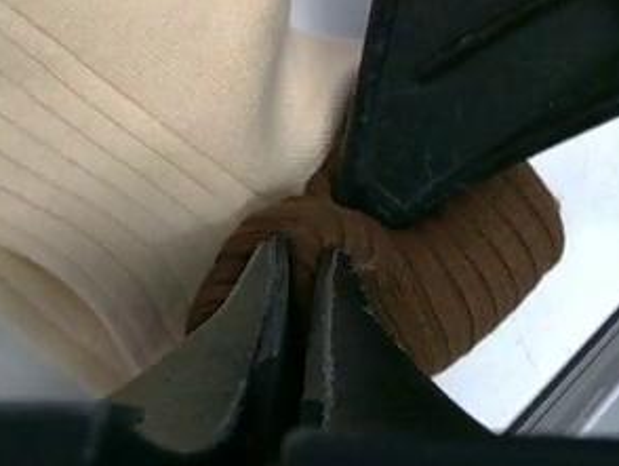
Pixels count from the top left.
How far is the spot at pixel column 396, row 74 from me, looking through this camera? Report lengths in inches. -> 5.8 inches.
I want to know how far the spot at pixel column 129, row 224 is from the camera. Report lengths in inches. -> 6.2 inches.
Measure how far the spot at pixel column 34, row 79 and the spot at pixel column 276, row 184 are from each other. Report lengths in inches. -> 2.0 inches.
Figure out whether the spot at pixel column 565, row 262 or the spot at pixel column 11, row 395 is nearer the camera. -> The spot at pixel column 11, row 395.
